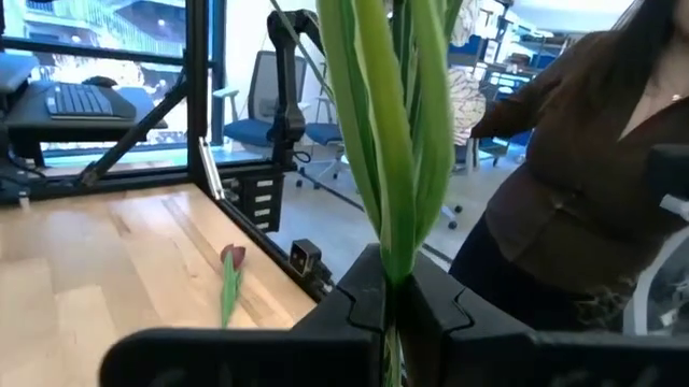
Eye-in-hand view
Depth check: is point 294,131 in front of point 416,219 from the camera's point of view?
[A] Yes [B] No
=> [B] No
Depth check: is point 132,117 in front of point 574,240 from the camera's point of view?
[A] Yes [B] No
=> [B] No
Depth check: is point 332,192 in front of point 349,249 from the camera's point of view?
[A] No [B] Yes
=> [A] No
